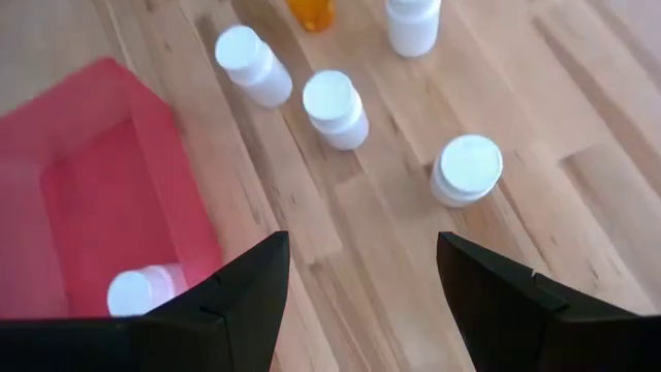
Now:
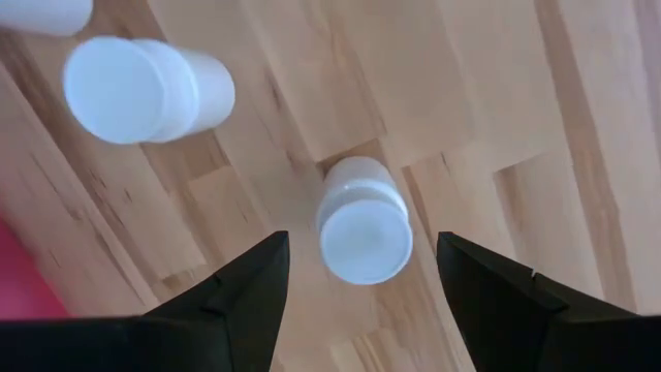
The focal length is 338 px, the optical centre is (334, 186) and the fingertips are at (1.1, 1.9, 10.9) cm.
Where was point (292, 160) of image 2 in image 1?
[407, 166]
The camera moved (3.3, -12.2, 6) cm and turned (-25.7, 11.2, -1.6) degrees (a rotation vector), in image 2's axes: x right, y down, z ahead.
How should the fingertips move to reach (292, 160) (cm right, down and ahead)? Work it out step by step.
Same point in image 1: (407, 166)
Lens distortion: small
Corrected for the turn = (407, 166) rotated by (25.7, -11.2, 1.6) degrees = (347, 2)
Parallax in y = 2 - 160 = -158 px
Pixels from centre = 2 - 186 = -184 px
Depth = (focal length * move down - pixels from centre * move ahead) / parallax = (338 * (-12.2) - (-184) * 6) / (-158) = (-4123.6 - (-1104)) / (-158) = -3019.6 / (-158) = 19.1 cm
Right of the camera = (x - centre x) * depth / focal length = (292 - 334) * 19.1 / 338 = -2.4 cm
Down from the camera = (y - centre y) * depth / focal length = (160 - 186) * 19.1 / 338 = -1.5 cm
Offset = (right, down, depth) - fingertips = (-2.4, -1.5, 19.1) - (1.1, 1.9, 10.9) = (-3.5, -3.4, 8.2) cm
Between the fingers? no
